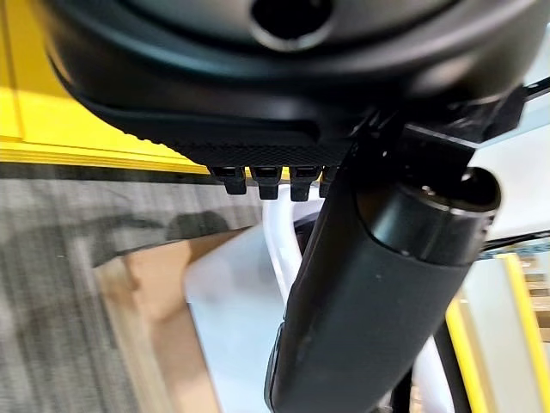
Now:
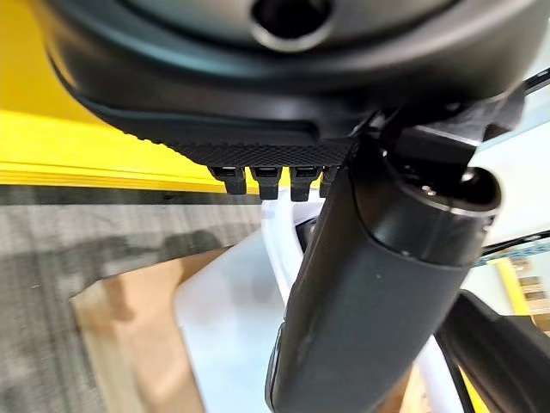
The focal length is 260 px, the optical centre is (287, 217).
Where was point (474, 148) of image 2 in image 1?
on the gripper
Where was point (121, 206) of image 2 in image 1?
[136, 183]
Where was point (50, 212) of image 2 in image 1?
[71, 188]
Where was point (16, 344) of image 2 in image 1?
[45, 307]
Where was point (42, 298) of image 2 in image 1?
[67, 267]
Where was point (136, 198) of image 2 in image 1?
[149, 176]
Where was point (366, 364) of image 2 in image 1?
on the gripper
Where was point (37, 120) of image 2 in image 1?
[58, 105]
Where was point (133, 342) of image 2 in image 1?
[149, 313]
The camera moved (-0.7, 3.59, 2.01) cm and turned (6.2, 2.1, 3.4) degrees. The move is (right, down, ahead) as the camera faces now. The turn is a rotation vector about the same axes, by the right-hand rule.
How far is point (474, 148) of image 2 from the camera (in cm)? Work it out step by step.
In image 1: it moves with the camera, so can't triangulate
Depth by eye ≈ 4.9 cm
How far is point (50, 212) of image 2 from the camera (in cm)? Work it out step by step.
In image 1: (71, 188)
Lens distortion: small
With the camera's turn undone = (71, 188) rotated by (-6.2, -2.1, -3.4) degrees = (55, 229)
Disparity in y = 229 − 212 = 17 px
Pixels from centre = 229 − 217 = 12 px
Depth = (focal length × move down − pixels from centre × move ahead) / disparity = (260 × 3.59 − 12 × 2.01) / 17 = (933.4 − 24.12) / 17 = 909.28 / 17 = 53.5 cm
